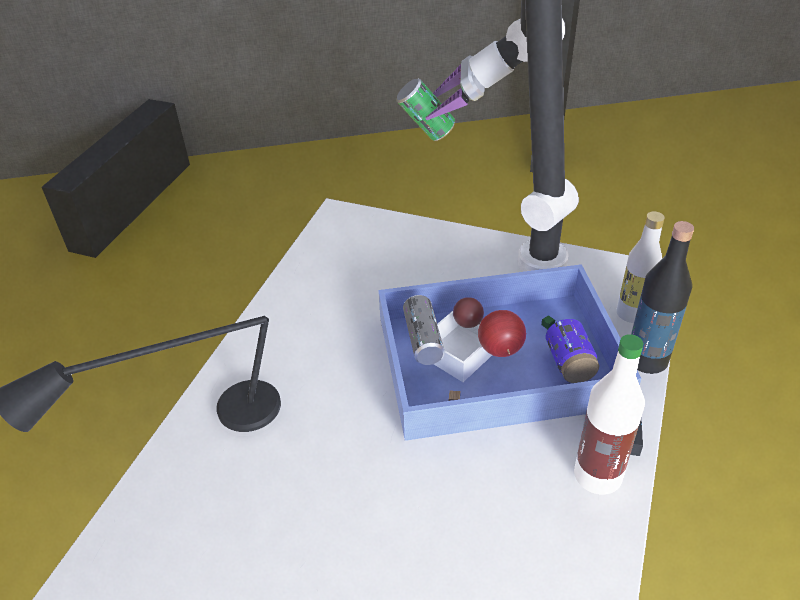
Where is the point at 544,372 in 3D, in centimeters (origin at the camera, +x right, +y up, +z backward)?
(26.1, -13.1, -136.8)

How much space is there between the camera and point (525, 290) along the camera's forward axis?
148.6cm

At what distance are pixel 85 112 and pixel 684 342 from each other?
9.087ft

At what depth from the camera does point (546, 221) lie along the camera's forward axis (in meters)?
1.460

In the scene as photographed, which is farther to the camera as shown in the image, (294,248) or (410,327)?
(294,248)

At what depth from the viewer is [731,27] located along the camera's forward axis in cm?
381.9

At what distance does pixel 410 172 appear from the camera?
140.14 inches

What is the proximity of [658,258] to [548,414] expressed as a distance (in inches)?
13.88

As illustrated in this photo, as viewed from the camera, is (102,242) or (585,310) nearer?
(585,310)

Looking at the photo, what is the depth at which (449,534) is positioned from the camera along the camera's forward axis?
3.739 ft

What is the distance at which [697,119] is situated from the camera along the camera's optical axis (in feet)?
12.599

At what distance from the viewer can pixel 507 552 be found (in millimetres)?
1115

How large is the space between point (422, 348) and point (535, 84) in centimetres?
50.1

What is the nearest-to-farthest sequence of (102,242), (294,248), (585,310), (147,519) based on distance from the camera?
(147,519) → (585,310) → (294,248) → (102,242)

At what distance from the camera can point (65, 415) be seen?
2537 mm

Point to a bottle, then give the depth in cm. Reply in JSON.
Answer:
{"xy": [664, 302], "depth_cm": 124.8}

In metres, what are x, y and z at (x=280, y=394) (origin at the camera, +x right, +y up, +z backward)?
(-0.213, -0.169, -1.352)

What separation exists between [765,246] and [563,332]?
2126mm
